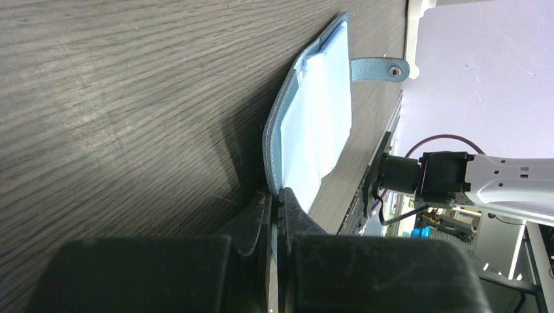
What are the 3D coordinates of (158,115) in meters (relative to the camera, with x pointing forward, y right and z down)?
(0.085, -0.036, -0.013)

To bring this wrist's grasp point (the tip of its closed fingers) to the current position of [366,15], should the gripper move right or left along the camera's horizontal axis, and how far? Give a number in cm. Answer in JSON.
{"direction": "right", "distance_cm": 9.4}

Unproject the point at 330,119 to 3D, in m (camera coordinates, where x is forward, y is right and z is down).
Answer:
(0.207, 0.039, -0.029)

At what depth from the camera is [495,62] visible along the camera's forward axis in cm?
59.3

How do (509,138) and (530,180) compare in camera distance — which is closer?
(530,180)

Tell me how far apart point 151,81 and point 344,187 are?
0.276 m

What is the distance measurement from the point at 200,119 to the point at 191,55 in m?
0.022

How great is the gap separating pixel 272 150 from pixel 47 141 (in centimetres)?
8.1

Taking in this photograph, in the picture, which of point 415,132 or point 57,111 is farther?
point 415,132

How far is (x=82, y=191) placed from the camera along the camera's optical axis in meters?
0.069

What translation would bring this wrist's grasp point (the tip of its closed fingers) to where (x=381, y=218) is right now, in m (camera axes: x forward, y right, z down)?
(0.409, 0.210, 0.101)

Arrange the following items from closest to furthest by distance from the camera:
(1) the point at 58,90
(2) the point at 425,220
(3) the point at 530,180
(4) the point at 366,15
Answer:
(1) the point at 58,90
(4) the point at 366,15
(3) the point at 530,180
(2) the point at 425,220

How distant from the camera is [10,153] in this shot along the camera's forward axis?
56mm

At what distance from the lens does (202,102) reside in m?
0.101

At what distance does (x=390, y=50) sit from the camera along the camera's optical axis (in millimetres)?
454

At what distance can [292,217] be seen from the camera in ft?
0.317

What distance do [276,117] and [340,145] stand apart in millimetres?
127

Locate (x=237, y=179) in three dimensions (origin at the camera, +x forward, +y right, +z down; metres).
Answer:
(0.129, -0.018, 0.010)

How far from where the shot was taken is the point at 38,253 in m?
0.063

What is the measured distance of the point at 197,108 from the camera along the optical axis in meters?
0.099

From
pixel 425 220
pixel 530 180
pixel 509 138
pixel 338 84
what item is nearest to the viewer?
pixel 338 84

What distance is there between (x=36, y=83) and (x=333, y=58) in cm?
16.5

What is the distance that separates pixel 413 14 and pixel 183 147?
58.7cm

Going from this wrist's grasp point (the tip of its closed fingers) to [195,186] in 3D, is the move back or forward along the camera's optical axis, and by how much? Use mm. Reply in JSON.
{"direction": "back", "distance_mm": 45}

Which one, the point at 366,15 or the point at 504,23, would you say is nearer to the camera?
the point at 366,15

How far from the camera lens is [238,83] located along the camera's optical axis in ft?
0.385

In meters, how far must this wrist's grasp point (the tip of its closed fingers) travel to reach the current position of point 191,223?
0.053
